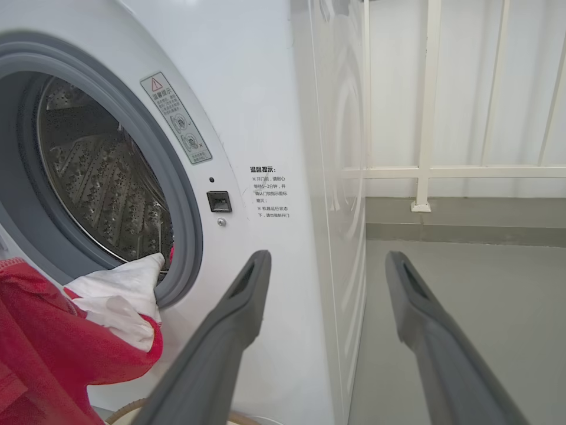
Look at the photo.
Question: Tell me the distance from the viewpoint to pixel (296, 388).
a: 17cm b: 35cm
Answer: b

Question: Tell me the distance from the viewpoint to pixel (508, 172).
a: 45cm b: 356cm c: 178cm d: 89cm
Answer: d

Question: Tell me the distance from the viewpoint to pixel (242, 288).
a: 4cm b: 9cm
Answer: b

Question: Tell me the distance from the viewpoint to pixel (49, 84).
a: 40cm b: 17cm c: 26cm
Answer: a

Question: Tell me the distance from the viewpoint to pixel (335, 44).
a: 108cm b: 70cm c: 45cm d: 29cm
Answer: d

Question: Tell me the distance from the viewpoint to pixel (484, 122).
a: 134cm b: 90cm c: 60cm d: 200cm
Answer: b

Question: What's the depth to pixel (28, 77)?
a: 35cm b: 60cm
Answer: a

